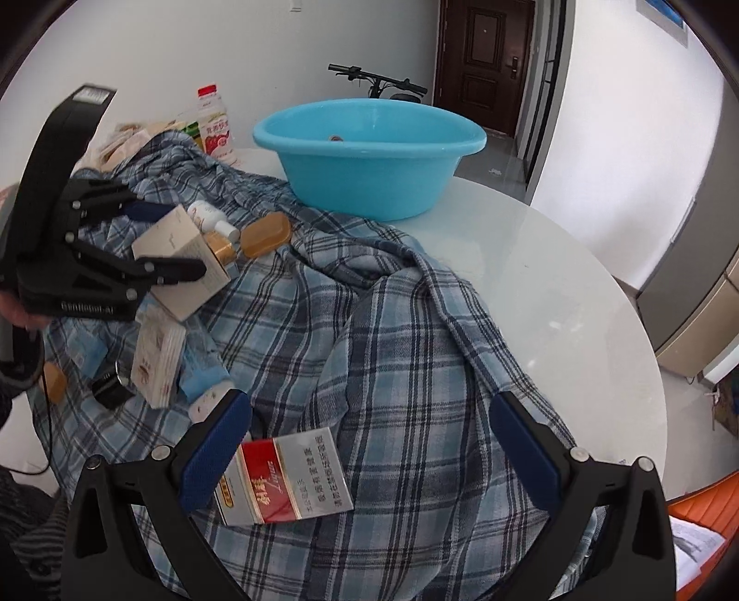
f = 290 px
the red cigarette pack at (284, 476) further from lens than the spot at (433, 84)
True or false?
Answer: false
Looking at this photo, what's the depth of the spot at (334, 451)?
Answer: 14.9cm
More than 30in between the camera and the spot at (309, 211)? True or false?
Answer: false
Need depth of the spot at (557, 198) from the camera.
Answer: 118.9cm
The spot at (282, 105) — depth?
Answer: 106.7cm
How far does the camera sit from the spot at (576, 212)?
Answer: 117.7cm
